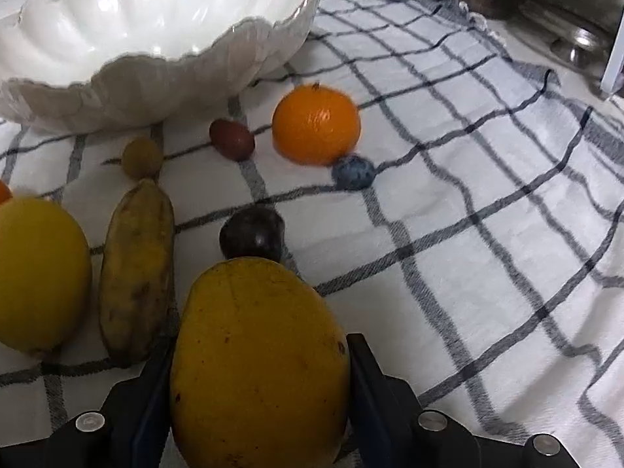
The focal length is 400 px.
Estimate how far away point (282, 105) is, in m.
0.21
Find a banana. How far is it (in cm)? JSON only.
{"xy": [135, 288], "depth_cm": 14.0}
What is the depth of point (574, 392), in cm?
11.5
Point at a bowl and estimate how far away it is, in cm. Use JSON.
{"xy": [252, 19], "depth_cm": 18.0}
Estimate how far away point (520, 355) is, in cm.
13.8
